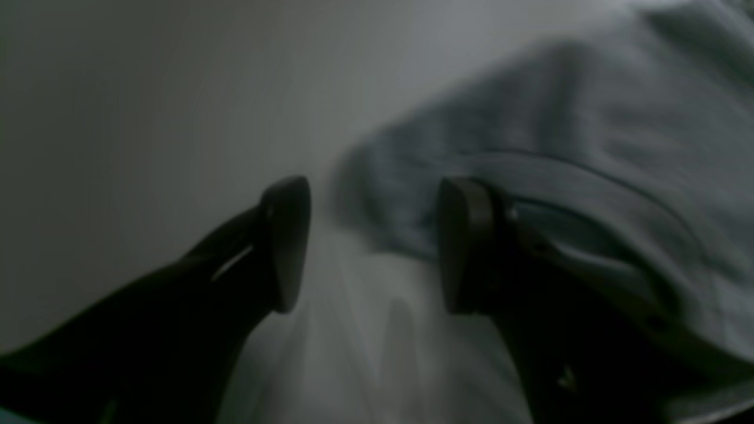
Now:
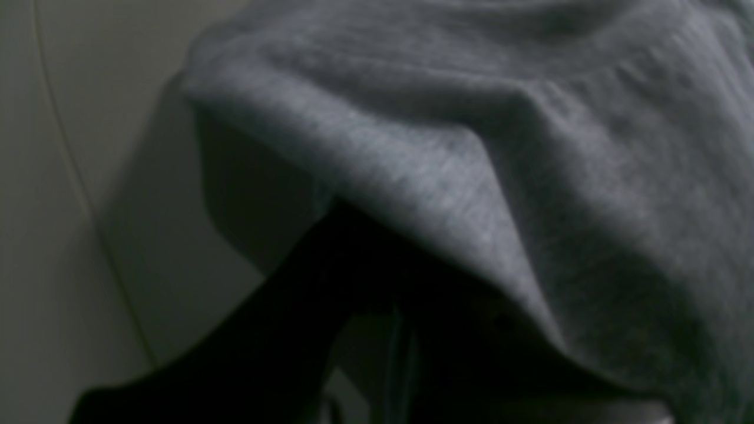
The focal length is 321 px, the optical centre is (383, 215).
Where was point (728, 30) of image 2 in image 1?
out of view
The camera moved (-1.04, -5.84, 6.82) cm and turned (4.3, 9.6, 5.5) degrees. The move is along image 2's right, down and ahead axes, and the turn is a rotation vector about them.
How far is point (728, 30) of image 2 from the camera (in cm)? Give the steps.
Match in image 1: out of view, so can't triangulate
Depth by eye: about 13.0 cm
